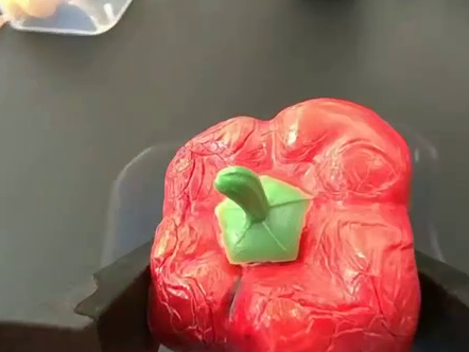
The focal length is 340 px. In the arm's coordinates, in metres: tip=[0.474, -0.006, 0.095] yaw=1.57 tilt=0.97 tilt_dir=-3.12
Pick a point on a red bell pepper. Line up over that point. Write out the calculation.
Red bell pepper: at (288, 232)
Where the gripper would land: (270, 247)
Error right in the image: about 0.001 m
Error up in the image: about -0.017 m, after correcting for the viewing angle (in raw pixels, the point is above the landing spot)
Image right, in the arm's axes = (cos(yaw), sin(yaw)) = (cos(1.57), sin(1.57)) = (0.001, 1.000)
Image up, in the arm's axes = (-sin(yaw), cos(yaw)) = (-1.000, 0.001)
Move = error right * image right + error up * image up = 0.001 * (0.001, 1.000) + (-0.017) * (-1.000, 0.001) = (0.017, 0.001) m
Goal = tip + move = (0.474, -0.006) + (0.017, 0.001) = (0.491, -0.005) m
Distance to move = sqrt(0.017^2 + 0.001^2) = 0.017 m
Already lined up (within 0.02 m)? 0.017 < 0.02, so yes
